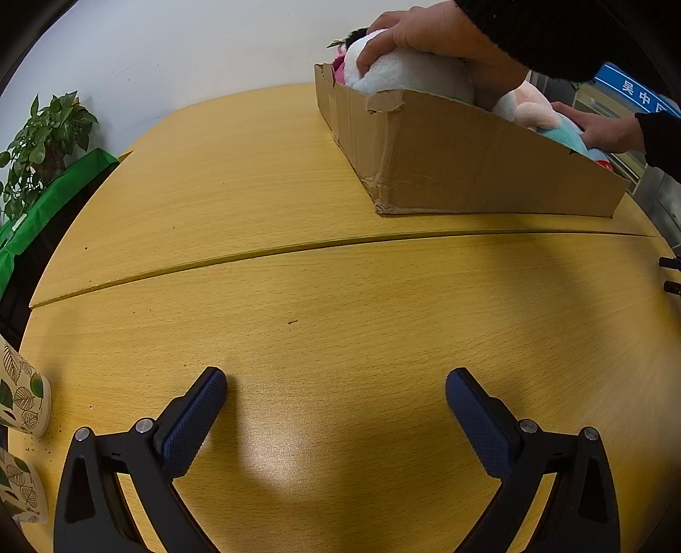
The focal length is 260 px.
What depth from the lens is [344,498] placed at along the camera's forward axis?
8.2cm

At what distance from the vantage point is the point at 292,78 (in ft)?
2.036

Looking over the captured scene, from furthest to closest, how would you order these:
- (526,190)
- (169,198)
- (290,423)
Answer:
(169,198) → (526,190) → (290,423)

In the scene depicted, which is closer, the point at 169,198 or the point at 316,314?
the point at 316,314

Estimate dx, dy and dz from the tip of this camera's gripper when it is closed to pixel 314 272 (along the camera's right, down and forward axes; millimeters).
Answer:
(-13, -46, 19)

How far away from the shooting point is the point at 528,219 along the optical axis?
19.7 centimetres

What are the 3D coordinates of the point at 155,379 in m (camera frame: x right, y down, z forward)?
(-0.095, 0.046, 0.107)

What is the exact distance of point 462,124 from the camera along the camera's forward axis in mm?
128

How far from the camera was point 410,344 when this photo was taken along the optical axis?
12.3cm

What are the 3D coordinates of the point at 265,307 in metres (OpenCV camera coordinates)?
(-0.038, 0.008, 0.135)

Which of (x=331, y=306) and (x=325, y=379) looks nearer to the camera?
(x=325, y=379)

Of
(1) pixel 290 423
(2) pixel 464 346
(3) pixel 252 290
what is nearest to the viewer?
(1) pixel 290 423

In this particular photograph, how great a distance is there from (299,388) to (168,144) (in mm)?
463

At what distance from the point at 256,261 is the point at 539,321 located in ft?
0.601

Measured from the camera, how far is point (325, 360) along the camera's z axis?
0.118m

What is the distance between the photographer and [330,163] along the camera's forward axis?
23.5 centimetres

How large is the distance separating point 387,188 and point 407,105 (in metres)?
0.061

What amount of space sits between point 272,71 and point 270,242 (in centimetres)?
80.5

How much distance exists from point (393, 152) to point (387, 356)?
0.394 feet

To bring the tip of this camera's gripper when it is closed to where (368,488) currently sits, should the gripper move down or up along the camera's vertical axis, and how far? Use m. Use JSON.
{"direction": "down", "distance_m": 0.046}

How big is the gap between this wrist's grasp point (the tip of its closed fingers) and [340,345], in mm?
12

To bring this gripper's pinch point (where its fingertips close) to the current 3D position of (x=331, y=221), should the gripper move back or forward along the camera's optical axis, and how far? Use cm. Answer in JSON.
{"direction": "forward", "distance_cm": 4.7}

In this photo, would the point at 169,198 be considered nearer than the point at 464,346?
No

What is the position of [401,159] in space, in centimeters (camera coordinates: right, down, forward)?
(4.1, -8.5, 14.8)

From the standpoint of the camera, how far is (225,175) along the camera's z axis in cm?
22.8

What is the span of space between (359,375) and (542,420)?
4.10 inches

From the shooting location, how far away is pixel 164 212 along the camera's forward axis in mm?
195
